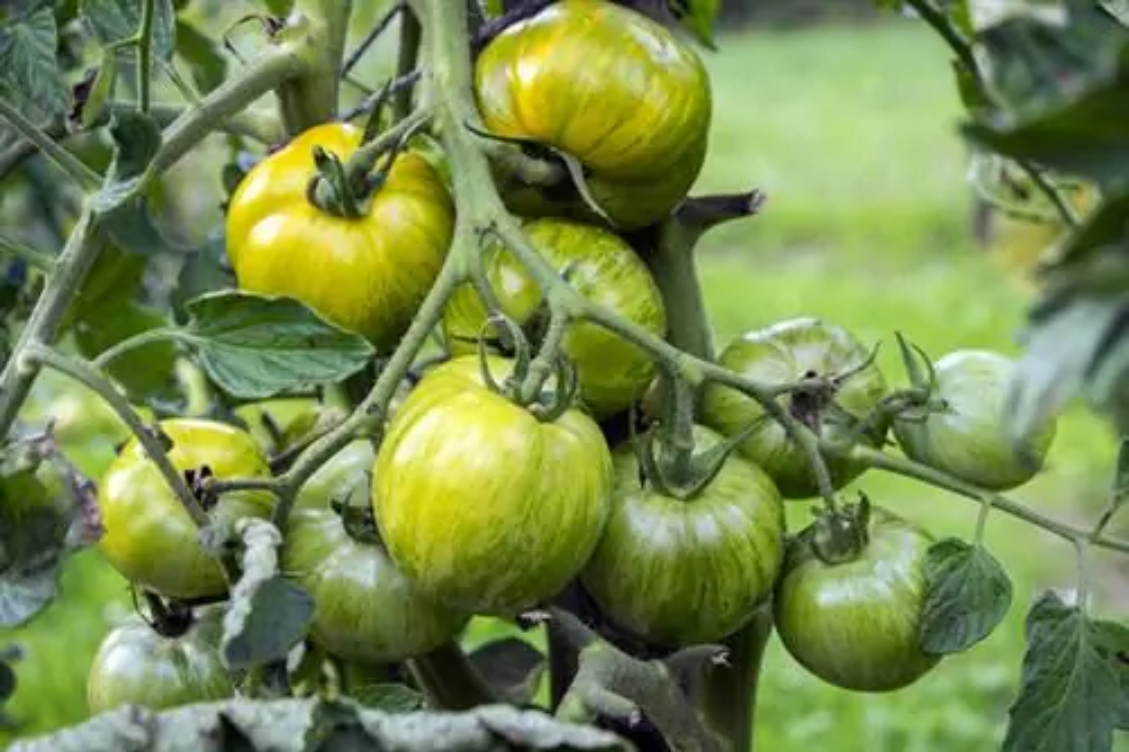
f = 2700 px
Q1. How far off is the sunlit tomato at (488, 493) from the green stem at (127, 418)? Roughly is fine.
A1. 0.09 meters

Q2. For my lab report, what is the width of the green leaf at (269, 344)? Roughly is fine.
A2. 0.03 meters

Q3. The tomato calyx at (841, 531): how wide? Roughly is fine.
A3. 0.02 meters

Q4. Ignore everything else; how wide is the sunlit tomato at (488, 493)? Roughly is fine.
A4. 0.06 meters

